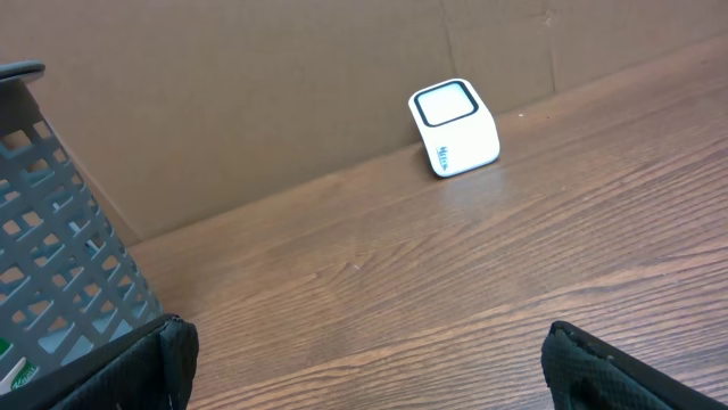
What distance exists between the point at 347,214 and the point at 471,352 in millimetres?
268

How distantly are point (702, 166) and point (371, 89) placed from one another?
421 millimetres

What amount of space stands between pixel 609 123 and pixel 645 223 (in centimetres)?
20.4

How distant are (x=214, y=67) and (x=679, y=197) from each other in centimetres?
59.9

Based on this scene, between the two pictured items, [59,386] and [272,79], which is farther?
[272,79]

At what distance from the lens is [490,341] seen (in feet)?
0.884

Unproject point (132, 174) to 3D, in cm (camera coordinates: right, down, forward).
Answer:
(-41.5, -5.6, 65.1)

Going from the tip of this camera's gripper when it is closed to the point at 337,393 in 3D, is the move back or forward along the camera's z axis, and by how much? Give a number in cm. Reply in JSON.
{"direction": "forward", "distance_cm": 18.2}

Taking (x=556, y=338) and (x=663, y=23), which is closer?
(x=556, y=338)

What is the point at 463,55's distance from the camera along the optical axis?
566 mm

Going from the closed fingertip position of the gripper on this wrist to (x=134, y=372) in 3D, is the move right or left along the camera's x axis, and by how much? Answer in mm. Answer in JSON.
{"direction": "left", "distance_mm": 46}

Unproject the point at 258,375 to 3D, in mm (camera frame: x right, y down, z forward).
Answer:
(-93, 146, 318)

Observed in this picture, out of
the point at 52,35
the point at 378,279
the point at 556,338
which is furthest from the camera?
the point at 52,35

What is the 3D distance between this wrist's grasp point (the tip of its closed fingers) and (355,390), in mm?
207

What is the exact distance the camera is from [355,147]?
63.8cm

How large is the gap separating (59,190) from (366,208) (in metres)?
0.319

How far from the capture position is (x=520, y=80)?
58.9cm

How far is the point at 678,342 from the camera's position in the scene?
0.225m

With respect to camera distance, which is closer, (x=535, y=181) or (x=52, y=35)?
(x=535, y=181)

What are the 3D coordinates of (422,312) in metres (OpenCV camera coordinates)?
(0.048, 0.090, 0.314)

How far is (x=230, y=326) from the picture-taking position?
38.5 cm

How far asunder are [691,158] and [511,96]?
0.292 meters

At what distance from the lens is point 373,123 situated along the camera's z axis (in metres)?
0.618

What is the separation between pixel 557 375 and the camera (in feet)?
0.293

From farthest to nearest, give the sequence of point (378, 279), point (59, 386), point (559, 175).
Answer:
point (559, 175)
point (378, 279)
point (59, 386)

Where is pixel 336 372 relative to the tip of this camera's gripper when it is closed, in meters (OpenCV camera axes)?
(-0.023, 0.098, 0.197)

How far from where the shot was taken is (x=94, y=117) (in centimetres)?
59.8
